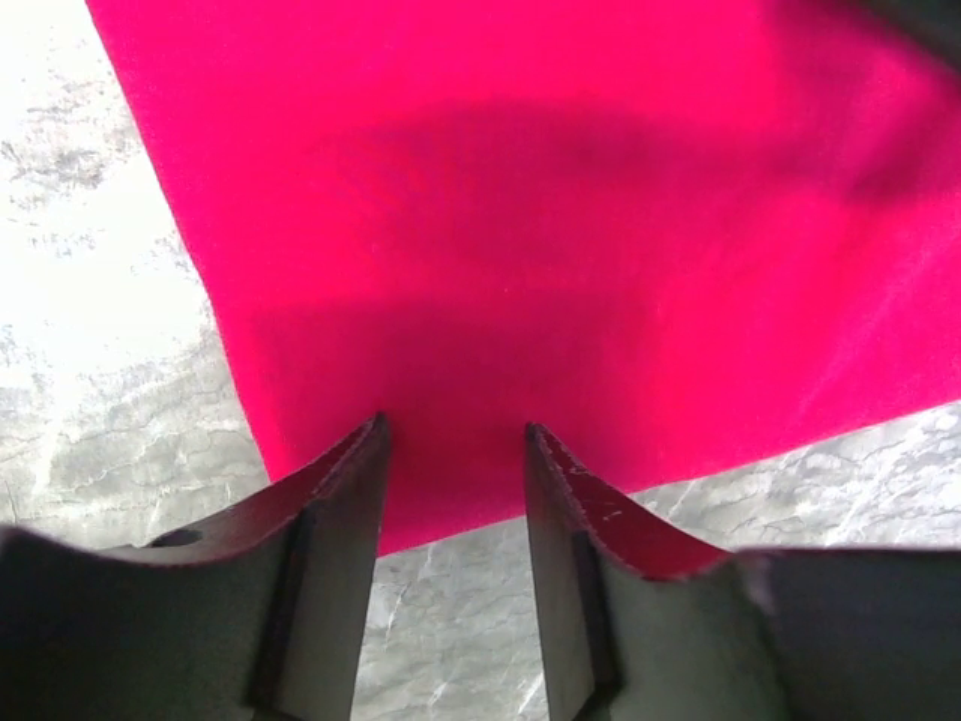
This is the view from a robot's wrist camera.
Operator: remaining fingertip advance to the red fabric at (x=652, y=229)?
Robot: ~1.5 inches.
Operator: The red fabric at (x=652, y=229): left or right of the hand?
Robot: Right.
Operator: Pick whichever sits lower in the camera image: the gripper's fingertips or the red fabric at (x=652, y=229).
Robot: The gripper's fingertips.
